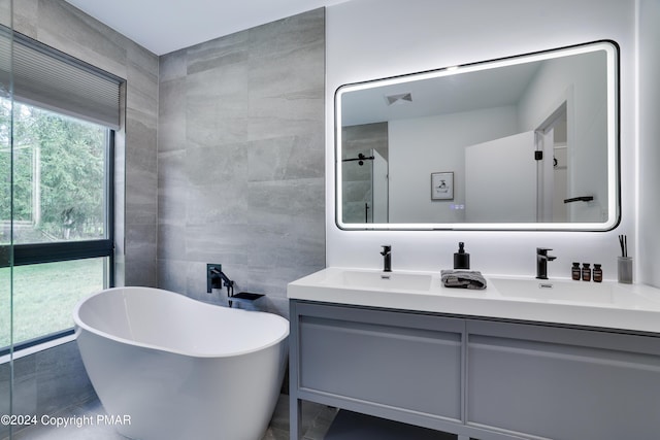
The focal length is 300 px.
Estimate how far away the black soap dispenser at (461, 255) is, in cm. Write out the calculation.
Edges: (462, 241), (461, 269)
Real size ≈ 14.3 cm
Apparent size = √((462 - 461)² + (269 - 241)²) = 28 px
Distance from the camera = focal length × real size / apparent size = 300 × 14.3 / 28 = 153.2 cm
